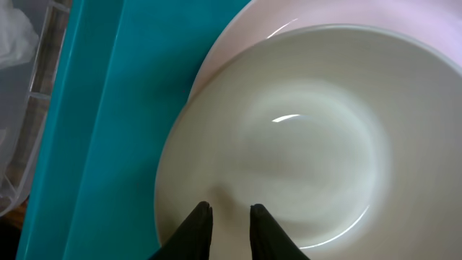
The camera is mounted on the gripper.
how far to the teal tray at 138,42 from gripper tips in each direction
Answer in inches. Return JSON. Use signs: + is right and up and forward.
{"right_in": -1.9, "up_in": 2.4, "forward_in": 2.4}
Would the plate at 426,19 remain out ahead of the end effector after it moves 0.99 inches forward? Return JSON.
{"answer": true}
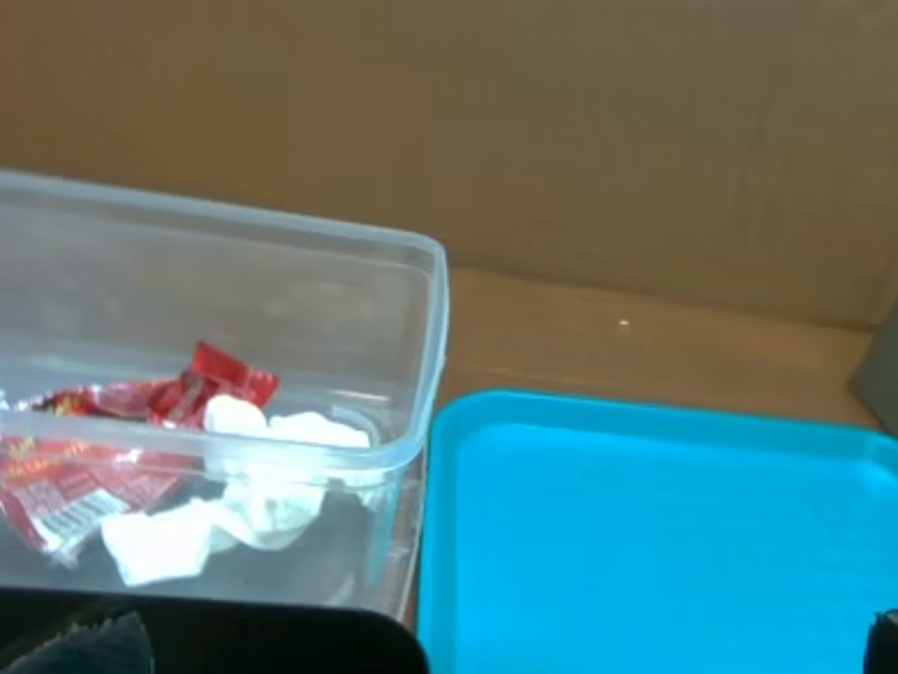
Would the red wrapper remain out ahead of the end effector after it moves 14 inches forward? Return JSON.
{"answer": false}
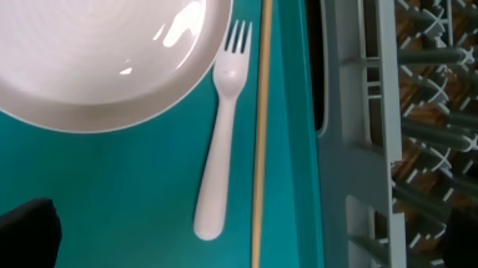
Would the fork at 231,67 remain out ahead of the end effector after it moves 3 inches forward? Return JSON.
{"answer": true}
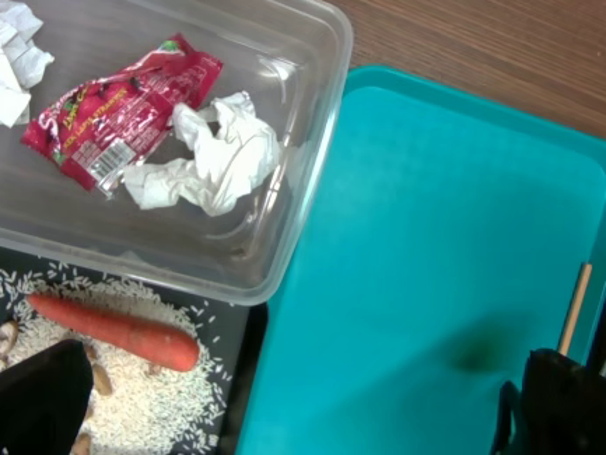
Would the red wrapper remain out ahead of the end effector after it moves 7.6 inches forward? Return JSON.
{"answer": true}
